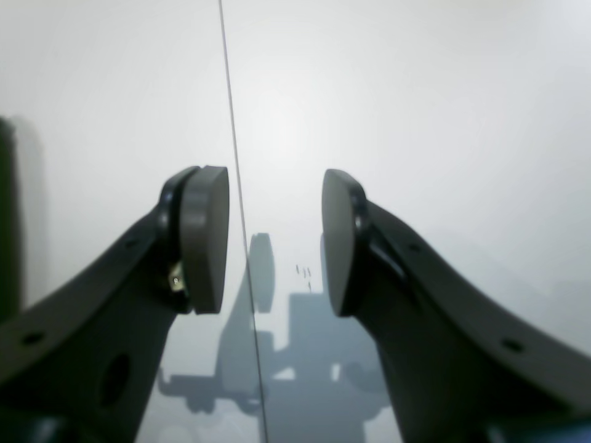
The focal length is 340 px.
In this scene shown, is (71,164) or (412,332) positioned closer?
(412,332)

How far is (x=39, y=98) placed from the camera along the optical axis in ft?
0.671

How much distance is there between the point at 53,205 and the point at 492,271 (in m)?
0.275

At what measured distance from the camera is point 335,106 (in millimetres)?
206

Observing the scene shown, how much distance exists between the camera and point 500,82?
207 mm

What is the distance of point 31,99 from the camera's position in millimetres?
205

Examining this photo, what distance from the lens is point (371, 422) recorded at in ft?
0.687

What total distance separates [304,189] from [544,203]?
0.141 meters

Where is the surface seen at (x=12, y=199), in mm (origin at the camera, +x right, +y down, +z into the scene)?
(-183, -15, 204)

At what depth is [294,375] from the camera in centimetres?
20.8

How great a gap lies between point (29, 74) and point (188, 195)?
0.206 m

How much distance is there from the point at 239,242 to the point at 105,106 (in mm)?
121

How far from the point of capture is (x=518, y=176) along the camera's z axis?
0.683ft

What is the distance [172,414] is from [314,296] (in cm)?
11.8

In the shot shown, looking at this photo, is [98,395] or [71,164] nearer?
[98,395]

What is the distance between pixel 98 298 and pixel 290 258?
0.150 meters

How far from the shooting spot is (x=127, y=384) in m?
0.070

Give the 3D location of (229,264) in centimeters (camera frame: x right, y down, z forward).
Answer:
(-4.1, 2.6, 20.7)

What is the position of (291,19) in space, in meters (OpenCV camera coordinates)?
(-0.003, -0.122, 0.205)

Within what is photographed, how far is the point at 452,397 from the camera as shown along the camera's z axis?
5.9 cm

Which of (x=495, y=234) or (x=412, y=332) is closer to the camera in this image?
(x=412, y=332)
